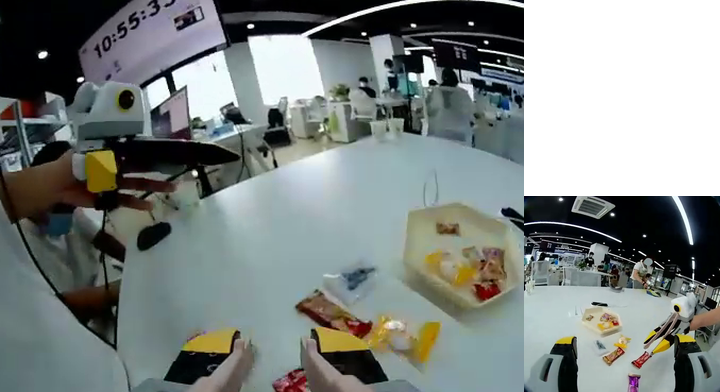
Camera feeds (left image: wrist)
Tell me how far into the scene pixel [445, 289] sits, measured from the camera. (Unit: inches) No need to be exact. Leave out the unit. 7
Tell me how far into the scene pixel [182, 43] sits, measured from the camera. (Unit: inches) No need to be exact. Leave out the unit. 21
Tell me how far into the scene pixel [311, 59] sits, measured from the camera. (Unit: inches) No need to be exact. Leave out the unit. 192
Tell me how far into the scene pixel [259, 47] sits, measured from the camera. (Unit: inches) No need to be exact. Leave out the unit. 173
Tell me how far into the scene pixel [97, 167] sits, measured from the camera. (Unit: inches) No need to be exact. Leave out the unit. 4
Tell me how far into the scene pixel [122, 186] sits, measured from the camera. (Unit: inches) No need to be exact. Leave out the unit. 10
